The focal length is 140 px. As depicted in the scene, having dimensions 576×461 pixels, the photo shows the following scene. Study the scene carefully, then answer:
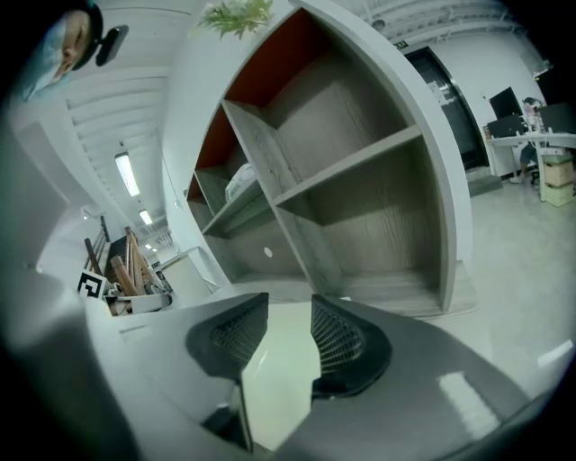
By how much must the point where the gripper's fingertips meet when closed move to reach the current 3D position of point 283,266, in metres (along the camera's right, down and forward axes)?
(-0.022, 0.108, 0.445)

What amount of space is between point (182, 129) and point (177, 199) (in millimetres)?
983

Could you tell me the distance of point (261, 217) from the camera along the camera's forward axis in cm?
50.1

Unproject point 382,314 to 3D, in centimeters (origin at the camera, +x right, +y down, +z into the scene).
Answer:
(5.6, 5.3, 6.6)

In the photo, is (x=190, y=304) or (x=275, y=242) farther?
(x=190, y=304)

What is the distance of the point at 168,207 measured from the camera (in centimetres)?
214.9

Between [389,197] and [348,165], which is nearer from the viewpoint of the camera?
[348,165]

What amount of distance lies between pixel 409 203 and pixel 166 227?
6.358 metres

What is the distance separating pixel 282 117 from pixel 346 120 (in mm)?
166

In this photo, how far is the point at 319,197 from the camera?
33.3 centimetres

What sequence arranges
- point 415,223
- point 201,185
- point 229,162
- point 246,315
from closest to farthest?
point 246,315 < point 415,223 < point 201,185 < point 229,162

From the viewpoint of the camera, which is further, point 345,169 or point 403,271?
point 403,271

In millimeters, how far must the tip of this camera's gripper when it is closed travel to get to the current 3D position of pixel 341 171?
157

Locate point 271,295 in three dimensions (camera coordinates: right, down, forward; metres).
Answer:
(-0.070, 0.242, 0.454)

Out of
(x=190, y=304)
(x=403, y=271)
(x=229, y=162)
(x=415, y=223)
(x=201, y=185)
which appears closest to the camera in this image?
(x=415, y=223)

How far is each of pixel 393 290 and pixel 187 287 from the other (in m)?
1.477

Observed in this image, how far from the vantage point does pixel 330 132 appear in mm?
250

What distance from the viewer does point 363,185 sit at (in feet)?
0.862

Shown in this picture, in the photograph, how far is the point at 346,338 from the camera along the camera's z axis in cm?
6.8

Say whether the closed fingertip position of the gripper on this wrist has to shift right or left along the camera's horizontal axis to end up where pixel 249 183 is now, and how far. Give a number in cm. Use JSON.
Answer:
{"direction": "left", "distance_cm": 8.0}

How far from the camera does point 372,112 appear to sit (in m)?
0.186

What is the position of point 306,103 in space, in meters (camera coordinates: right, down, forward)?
(0.036, -0.285, 0.246)

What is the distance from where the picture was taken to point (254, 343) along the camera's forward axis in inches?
3.60

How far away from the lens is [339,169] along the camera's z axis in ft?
0.526

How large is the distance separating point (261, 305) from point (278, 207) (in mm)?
190

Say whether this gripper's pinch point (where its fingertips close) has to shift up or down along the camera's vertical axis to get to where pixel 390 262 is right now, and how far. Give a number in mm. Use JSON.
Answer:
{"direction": "down", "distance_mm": 32}

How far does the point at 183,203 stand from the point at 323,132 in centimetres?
160.8
